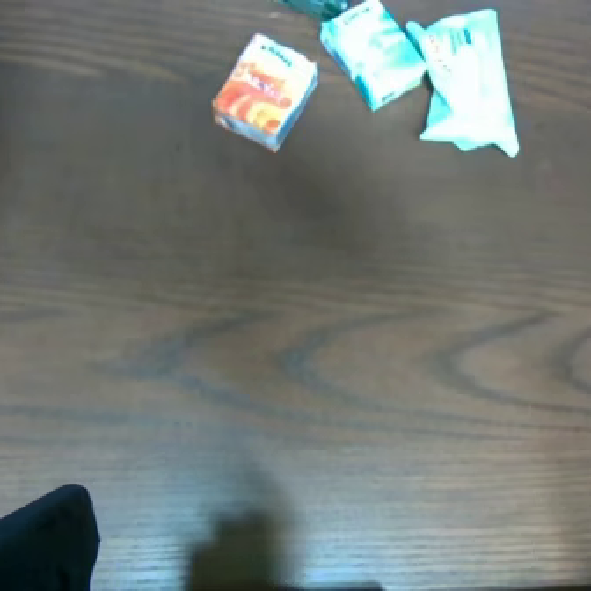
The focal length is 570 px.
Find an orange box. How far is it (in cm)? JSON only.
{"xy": [269, 85], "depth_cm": 41.8}
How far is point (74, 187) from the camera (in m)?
0.404
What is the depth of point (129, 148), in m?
0.417
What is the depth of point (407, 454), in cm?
40.9
